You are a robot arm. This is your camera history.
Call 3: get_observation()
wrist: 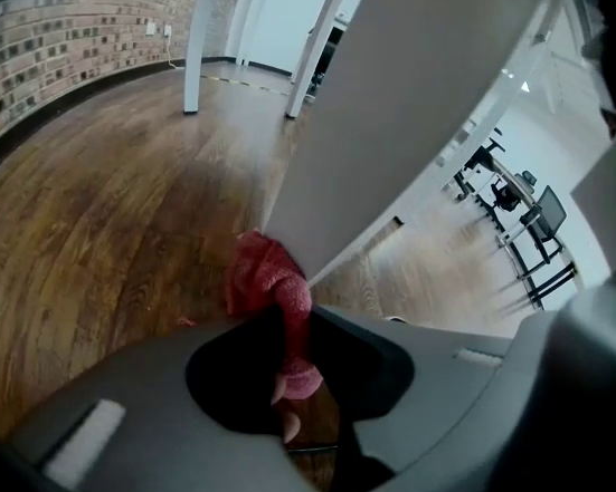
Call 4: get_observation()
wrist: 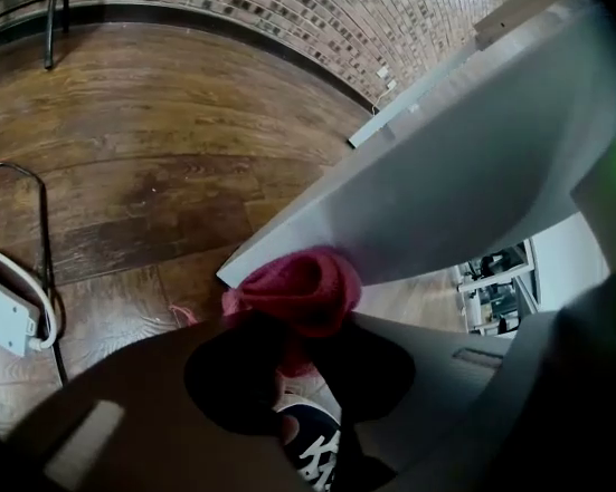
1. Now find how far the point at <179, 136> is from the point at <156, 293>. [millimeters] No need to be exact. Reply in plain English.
About 254 mm apart.
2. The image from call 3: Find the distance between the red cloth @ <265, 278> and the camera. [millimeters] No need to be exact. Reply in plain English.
Looks like 102 mm.
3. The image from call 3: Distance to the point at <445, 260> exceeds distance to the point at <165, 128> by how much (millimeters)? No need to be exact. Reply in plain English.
That's about 221 mm.
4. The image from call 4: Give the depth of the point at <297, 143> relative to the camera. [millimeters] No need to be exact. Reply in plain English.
It's 405 mm away.
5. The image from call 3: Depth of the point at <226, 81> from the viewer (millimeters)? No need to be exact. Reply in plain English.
Depth: 836 mm.
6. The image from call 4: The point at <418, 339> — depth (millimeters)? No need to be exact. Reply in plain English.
Roughly 59 mm from the viewpoint.
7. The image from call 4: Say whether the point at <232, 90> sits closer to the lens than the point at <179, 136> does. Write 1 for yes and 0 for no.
0
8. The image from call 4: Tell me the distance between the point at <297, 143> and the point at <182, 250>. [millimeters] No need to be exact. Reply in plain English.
Straight line: 389 mm.
